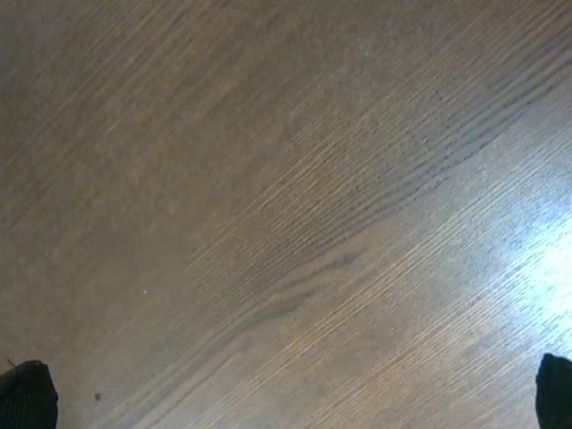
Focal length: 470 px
Pixel (x=175, y=380) is at a depth of 33.2 cm.
Pixel (x=175, y=380) and pixel (x=233, y=231) are 11.8 cm apart.
Seen from the camera, pixel (x=283, y=332) lies at a depth of 32.2 cm.
The z-distance from the camera to pixel (x=373, y=87) is 29.2 cm.
The photo places pixel (x=130, y=19) at a depth of 29.0 cm.
